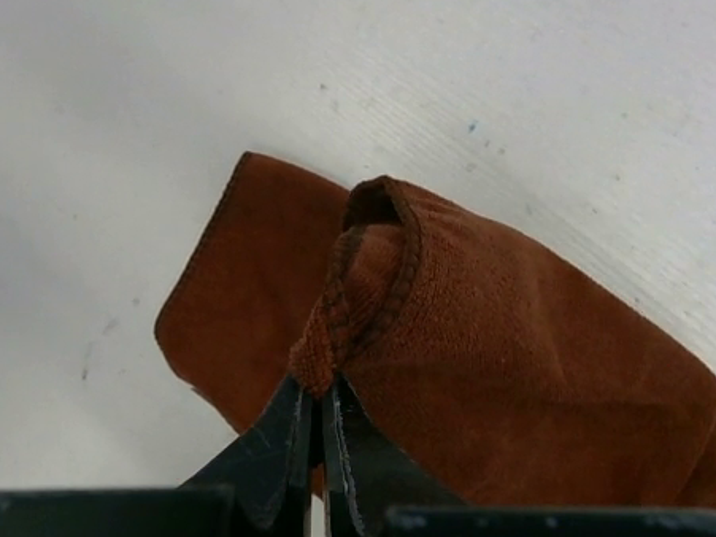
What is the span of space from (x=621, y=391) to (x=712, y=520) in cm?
25.0

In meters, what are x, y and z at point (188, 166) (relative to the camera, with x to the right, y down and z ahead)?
(-0.092, -0.055, 0.336)

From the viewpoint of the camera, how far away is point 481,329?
0.168m

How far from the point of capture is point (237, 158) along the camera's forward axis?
330 millimetres

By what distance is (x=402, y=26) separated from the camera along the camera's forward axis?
31.3 cm

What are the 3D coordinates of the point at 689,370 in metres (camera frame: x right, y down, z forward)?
(0.144, 0.045, 0.275)

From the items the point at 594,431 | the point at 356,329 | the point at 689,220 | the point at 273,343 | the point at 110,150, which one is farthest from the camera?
the point at 110,150

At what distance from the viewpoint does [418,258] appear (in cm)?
15.5

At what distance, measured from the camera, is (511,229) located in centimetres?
29.3

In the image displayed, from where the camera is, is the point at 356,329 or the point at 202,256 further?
the point at 202,256

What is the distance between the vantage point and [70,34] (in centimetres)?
35.1

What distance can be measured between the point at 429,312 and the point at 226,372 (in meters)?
0.195

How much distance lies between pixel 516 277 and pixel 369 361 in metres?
0.065

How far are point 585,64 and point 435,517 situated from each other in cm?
30.1

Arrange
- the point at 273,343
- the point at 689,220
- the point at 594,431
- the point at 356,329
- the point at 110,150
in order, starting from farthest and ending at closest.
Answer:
the point at 110,150 → the point at 273,343 → the point at 689,220 → the point at 594,431 → the point at 356,329

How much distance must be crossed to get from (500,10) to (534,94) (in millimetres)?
43

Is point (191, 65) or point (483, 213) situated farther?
point (191, 65)

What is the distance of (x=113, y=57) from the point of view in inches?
13.60

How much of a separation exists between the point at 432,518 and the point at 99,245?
0.350 meters

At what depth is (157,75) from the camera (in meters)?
0.340

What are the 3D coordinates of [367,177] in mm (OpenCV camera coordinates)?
(4, -45, 316)

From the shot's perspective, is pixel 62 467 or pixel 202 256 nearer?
pixel 202 256

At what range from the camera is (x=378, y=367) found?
149 mm
